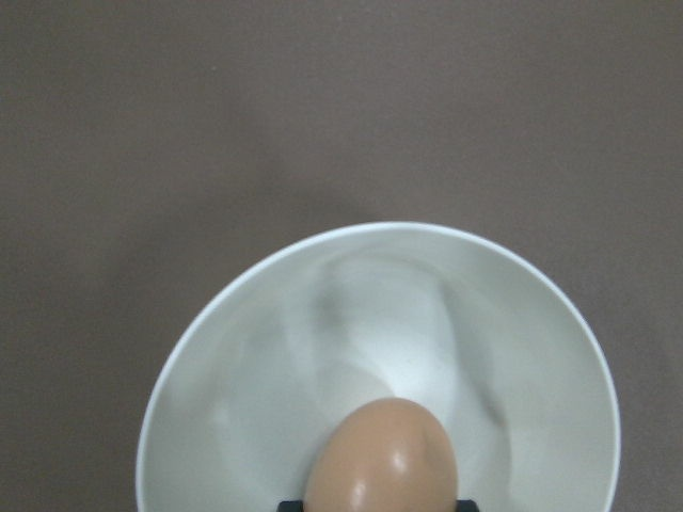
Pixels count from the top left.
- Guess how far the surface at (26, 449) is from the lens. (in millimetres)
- It's roughly 153 millimetres from the lens.
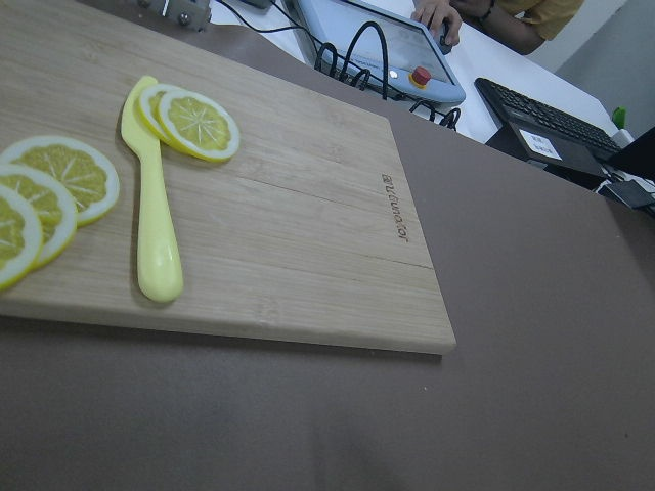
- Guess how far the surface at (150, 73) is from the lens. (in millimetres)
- It's roughly 339 millimetres from the lens.
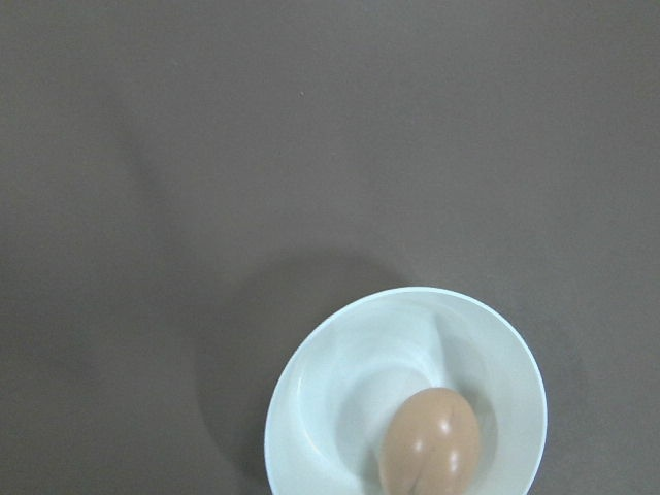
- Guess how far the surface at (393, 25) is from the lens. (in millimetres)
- It's roughly 224 millimetres from the lens.
